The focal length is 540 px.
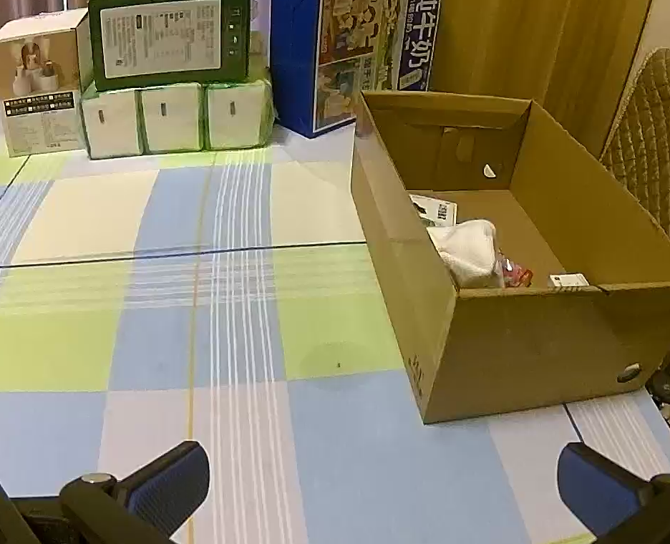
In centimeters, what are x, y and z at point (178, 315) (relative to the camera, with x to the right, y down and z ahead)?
(-14.0, 3.7, 46.4)

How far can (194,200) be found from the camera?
1.988ft

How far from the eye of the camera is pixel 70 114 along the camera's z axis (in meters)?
0.653

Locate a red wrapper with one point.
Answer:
(514, 273)

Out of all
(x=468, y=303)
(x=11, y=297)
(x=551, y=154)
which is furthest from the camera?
(x=551, y=154)

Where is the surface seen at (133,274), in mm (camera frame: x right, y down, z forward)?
(-199, 0, 502)

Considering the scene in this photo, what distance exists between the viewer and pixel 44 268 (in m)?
0.502

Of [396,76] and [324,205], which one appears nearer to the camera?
[324,205]

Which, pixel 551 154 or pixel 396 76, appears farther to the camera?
pixel 396 76

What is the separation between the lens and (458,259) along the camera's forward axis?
14.68 inches

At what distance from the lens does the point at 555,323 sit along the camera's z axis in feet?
1.086

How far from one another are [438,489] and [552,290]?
15.6 cm

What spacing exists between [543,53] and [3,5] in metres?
1.552

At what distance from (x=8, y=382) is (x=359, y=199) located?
1.307ft

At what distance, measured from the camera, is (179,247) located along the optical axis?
1.770 ft

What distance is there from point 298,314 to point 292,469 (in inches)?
6.18

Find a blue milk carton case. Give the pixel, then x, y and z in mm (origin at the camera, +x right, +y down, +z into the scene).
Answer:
[361,49], at (32, -316, 710)

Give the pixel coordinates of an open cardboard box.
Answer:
[542, 336]

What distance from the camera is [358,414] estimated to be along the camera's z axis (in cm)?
39.1

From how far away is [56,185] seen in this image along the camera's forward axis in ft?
2.030

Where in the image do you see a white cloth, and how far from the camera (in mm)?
(467, 248), 373 mm
